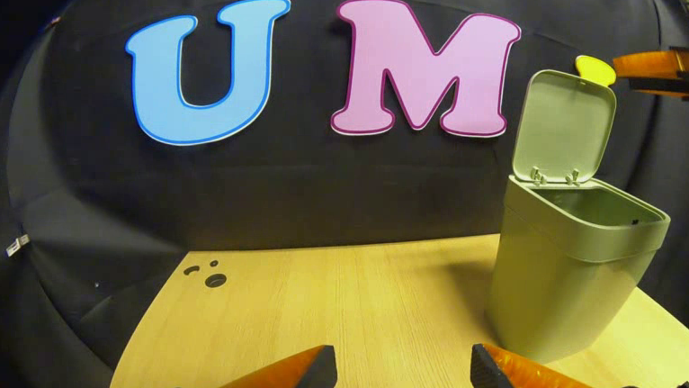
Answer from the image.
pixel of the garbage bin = (x=574, y=279)
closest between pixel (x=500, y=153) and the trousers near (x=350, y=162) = Can't see any trousers.
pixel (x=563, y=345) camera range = 27.9 cm.
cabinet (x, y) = Not in frame.
